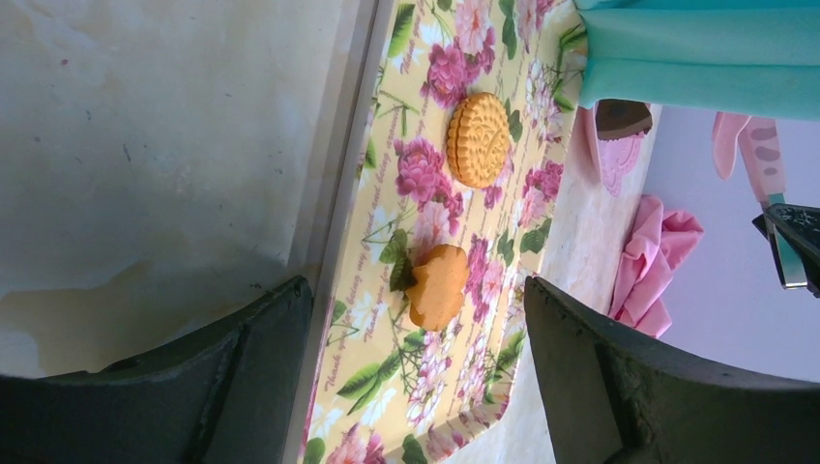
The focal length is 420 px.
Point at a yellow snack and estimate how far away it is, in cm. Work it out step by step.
Position in the image: (480, 128)
Edges: (478, 94), (478, 188)
Size in the image = 188 - 94 = 94 px
True size: about 4.6 cm
Distance from the camera = focal length * true size / size in the image = 420 * 4.6 / 94 = 20.6 cm
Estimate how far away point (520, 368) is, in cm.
38.2
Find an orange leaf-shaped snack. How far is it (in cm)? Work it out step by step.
Position in the image: (436, 297)
Edges: (429, 329), (443, 245)
Size in the image = sqrt((443 - 429)^2 + (329 - 245)^2) = 85 px
True size: about 4.1 cm
Distance from the camera = focal length * true size / size in the image = 420 * 4.1 / 85 = 20.3 cm
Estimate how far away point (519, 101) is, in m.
0.261
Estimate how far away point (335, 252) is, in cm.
15.9
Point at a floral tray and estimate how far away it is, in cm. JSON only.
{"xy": [414, 386], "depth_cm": 22.8}
